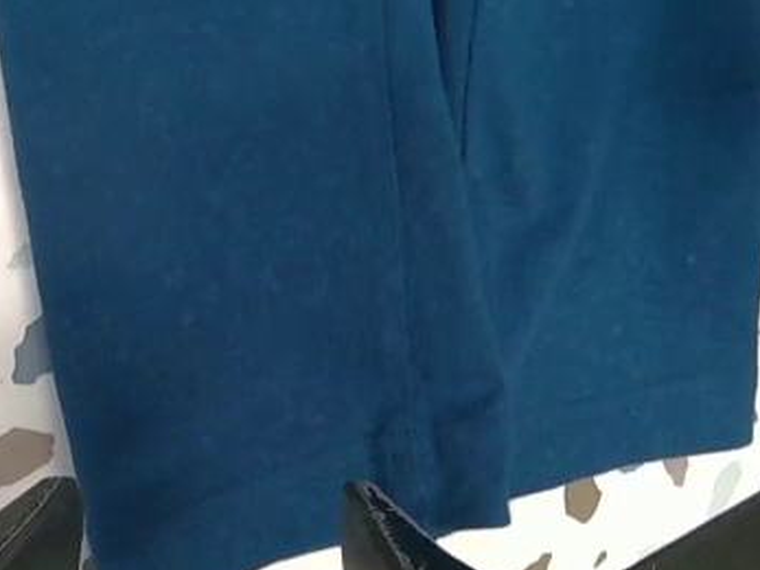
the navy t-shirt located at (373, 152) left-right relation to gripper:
right
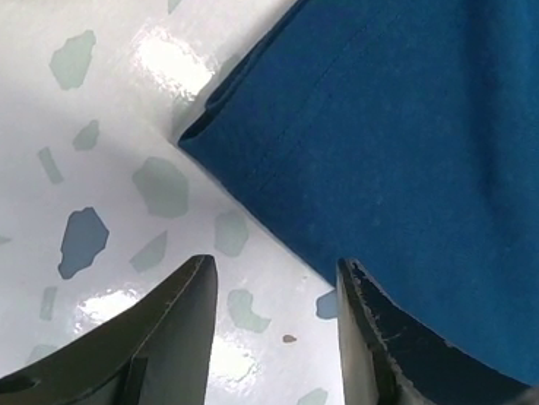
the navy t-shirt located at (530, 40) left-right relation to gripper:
right
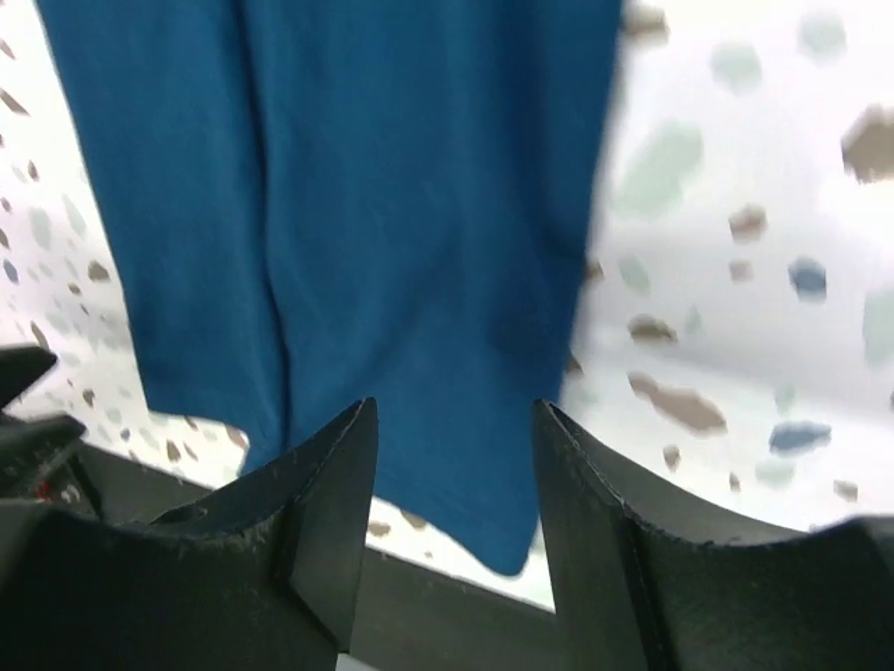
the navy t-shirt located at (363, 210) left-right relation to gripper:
left
